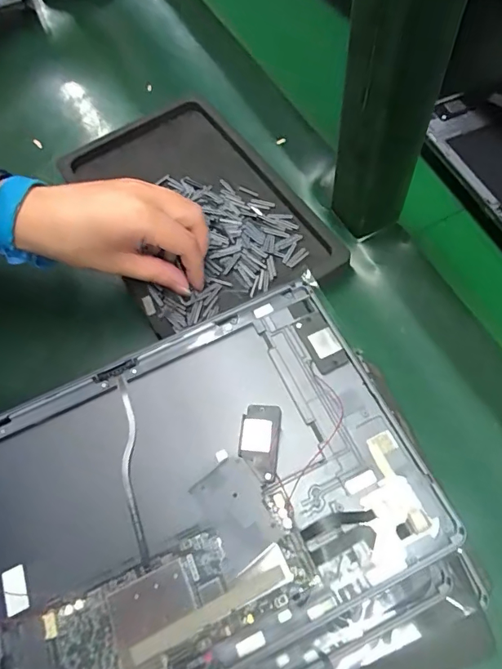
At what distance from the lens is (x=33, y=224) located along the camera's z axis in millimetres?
312

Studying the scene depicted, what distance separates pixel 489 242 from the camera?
0.38 m

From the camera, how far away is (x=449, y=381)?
32.6 cm

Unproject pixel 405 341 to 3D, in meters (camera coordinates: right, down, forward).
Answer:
(0.113, 0.005, 0.340)

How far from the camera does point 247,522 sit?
0.23 m

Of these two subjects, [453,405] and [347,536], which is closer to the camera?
[347,536]

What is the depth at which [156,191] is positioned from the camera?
328 millimetres

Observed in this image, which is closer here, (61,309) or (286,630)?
(286,630)

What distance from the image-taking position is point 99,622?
0.22m

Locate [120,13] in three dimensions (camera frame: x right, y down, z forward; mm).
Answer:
(-164, -405, 587)

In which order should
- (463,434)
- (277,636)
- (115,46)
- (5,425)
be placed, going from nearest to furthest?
(277,636)
(5,425)
(463,434)
(115,46)

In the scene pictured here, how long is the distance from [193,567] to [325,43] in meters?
0.57

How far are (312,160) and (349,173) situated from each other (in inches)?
4.17

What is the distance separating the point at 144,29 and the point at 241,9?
0.15m

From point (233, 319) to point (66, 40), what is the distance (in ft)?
1.71

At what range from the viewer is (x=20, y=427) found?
0.912 feet

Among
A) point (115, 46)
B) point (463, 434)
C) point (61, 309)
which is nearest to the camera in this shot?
point (463, 434)

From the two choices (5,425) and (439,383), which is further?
(439,383)

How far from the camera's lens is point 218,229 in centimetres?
38.5

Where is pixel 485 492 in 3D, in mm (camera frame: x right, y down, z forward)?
(146, 98, 291)

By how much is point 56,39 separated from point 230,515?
627 millimetres

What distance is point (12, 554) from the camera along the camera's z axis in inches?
9.70

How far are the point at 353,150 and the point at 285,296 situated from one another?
0.379 feet
